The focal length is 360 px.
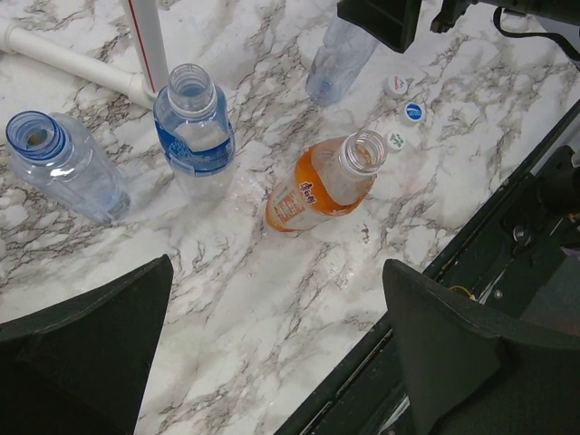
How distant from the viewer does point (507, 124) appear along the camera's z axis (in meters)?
0.559

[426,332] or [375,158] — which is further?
[375,158]

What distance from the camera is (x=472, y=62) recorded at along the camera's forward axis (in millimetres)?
564

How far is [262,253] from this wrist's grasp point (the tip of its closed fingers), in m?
0.278

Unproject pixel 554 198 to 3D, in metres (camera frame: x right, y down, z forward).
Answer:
(0.381, -0.034, 0.513)

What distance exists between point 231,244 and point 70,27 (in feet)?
1.049

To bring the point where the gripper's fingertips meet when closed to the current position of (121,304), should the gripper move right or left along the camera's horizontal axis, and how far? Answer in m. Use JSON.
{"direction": "left", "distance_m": 0.045}

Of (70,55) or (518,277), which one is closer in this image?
(70,55)

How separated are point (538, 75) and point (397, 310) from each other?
0.663 metres

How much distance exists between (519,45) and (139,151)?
0.634 metres

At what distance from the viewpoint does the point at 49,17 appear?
1.351 feet

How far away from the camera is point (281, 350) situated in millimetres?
410

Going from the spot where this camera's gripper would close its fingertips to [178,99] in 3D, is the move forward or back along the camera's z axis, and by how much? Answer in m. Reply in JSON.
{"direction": "forward", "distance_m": 0.076}

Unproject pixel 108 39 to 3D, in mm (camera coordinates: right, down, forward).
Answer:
(-223, -220, 424)

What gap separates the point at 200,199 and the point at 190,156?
5.86 inches

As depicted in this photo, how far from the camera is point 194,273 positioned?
0.401 m

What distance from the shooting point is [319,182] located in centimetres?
26.7

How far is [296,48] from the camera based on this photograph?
48.7 cm

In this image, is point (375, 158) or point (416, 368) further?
point (375, 158)

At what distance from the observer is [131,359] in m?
0.112

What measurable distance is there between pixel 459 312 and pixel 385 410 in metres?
0.400

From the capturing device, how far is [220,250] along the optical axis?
1.354 ft

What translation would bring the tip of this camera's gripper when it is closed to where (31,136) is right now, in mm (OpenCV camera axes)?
(-159, -73, 73)

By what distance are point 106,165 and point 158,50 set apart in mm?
115

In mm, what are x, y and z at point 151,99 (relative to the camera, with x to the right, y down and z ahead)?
(-155, -135, 388)

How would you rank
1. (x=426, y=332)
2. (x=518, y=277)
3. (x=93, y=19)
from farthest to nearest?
(x=518, y=277) > (x=93, y=19) > (x=426, y=332)

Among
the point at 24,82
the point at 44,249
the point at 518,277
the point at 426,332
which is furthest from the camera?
the point at 518,277
